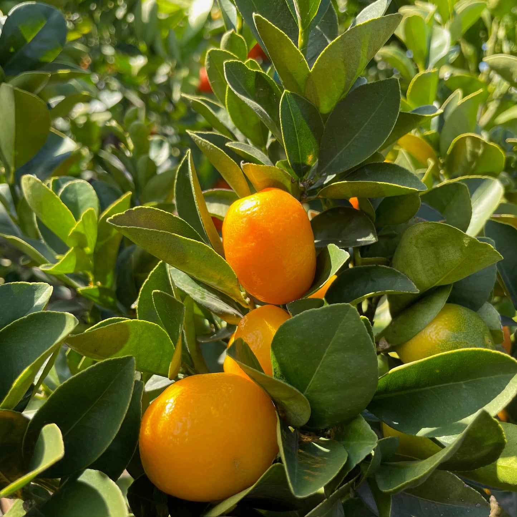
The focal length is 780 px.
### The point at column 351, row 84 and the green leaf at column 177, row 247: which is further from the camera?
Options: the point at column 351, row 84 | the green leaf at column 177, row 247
the point at column 351, row 84

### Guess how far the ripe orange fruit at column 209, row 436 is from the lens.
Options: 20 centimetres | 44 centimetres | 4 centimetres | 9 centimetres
20 centimetres

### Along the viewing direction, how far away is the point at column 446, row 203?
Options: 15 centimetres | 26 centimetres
26 centimetres

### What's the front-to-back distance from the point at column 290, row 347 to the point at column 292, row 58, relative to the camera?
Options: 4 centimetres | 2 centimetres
4 centimetres

